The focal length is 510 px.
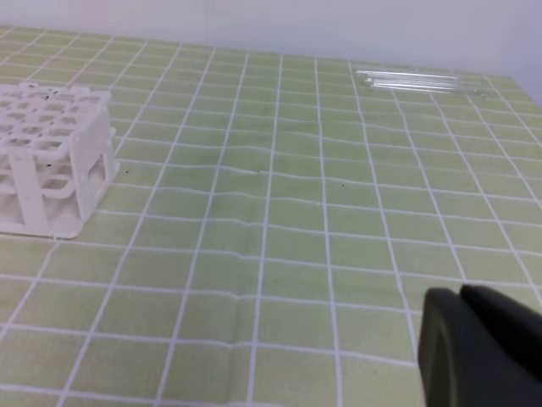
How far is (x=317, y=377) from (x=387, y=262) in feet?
0.394

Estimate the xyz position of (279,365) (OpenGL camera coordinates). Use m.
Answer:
(0.009, -0.080, -0.282)

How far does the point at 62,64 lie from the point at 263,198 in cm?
36.5

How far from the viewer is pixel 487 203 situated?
17.62 inches

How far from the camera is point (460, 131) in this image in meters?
0.568

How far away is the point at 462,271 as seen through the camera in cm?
36.6

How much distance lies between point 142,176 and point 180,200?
0.155 ft

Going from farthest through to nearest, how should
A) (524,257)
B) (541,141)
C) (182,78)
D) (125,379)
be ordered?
1. (182,78)
2. (541,141)
3. (524,257)
4. (125,379)

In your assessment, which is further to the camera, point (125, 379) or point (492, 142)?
point (492, 142)

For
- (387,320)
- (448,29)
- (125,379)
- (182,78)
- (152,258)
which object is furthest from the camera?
(448,29)

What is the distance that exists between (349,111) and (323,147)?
102 mm

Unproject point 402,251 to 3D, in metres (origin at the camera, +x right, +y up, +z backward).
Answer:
(0.103, -0.024, -0.379)

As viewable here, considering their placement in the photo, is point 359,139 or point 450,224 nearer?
point 450,224

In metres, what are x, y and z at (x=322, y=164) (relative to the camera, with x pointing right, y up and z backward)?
(0.056, 0.051, -0.480)

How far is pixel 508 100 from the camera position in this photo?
65.6 centimetres

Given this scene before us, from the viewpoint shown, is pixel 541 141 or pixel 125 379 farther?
pixel 541 141

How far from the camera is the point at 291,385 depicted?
0.272 m

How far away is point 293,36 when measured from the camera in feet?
2.419

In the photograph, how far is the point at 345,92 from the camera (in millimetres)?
635

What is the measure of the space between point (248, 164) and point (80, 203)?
16.5 centimetres

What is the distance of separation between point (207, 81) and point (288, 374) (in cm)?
43.6

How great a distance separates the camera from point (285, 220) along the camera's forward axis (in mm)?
399

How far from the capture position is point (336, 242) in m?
0.381
